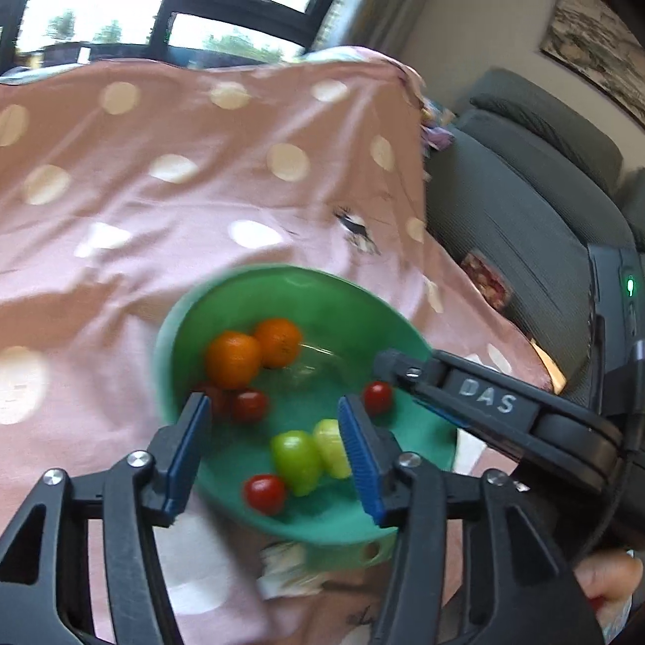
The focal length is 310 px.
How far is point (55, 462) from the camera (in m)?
0.15
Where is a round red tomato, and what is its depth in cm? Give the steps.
Location: (251, 404)
Edges: (230, 406), (268, 406)
Apparent size = 268 - 230 = 38 px
Actual size ~ 2.7 cm
Distance = focal length * actual size / apparent size = 310 * 2.7 / 38 = 22.0 cm
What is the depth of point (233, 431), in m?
0.21
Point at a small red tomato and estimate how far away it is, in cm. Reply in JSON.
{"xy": [265, 491], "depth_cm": 16.6}
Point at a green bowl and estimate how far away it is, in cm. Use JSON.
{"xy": [345, 323], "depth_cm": 26.6}
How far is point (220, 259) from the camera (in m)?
0.32
